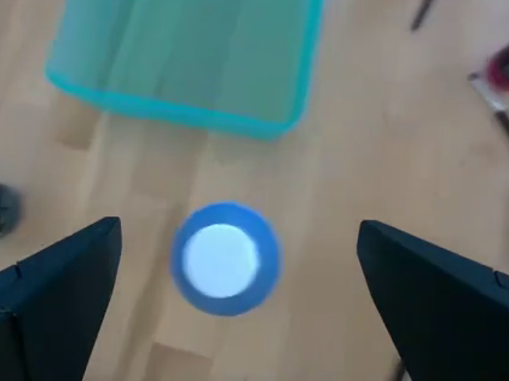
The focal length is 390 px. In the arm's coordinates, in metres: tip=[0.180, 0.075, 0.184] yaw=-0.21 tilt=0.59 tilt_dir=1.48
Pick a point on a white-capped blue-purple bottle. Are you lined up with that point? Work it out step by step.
White-capped blue-purple bottle: pixel (224, 257)
Going straight down, the gripper lands at: (237, 242)
Gap right in the picture ≈ -0.005 m
Gap up in the picture ≈ -0.005 m
Picture right, in the arm's axes = (cos(yaw), sin(yaw)) = (cos(-0.21), sin(-0.21)) = (0.978, -0.208)
Picture up, in the arm's axes = (-sin(yaw), cos(yaw)) = (0.208, 0.978)
Move = gap right · picture right + gap up · picture up = -0.005 · (0.978, -0.208) + (-0.005) · (0.208, 0.978) = (-0.006, -0.004) m
Goal = tip + move = (0.180, 0.075) + (-0.006, -0.004) = (0.174, 0.071) m
Distance to move = √((-0.006)² + (-0.004)²) = 0.007 m
Lined up (within 0.02 m)? 0.007 < 0.02, so yes
